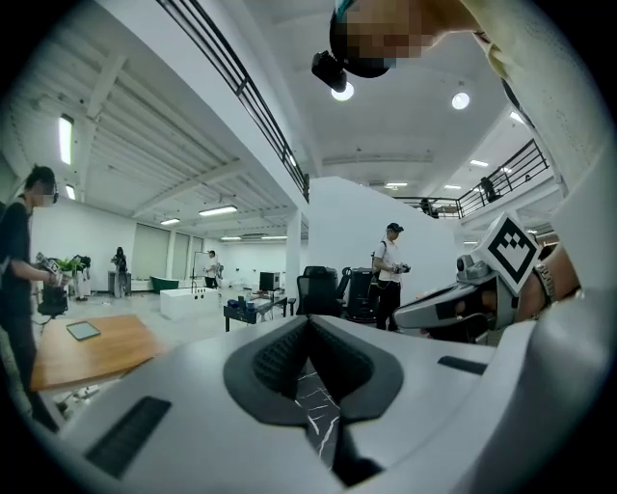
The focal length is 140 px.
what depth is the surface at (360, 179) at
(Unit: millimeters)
7344mm
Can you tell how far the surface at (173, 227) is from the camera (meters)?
4.064m
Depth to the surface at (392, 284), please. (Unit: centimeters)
212.9cm
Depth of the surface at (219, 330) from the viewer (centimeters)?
260.1cm
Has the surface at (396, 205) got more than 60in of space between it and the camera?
yes
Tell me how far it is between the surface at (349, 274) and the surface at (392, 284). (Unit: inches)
28.9in
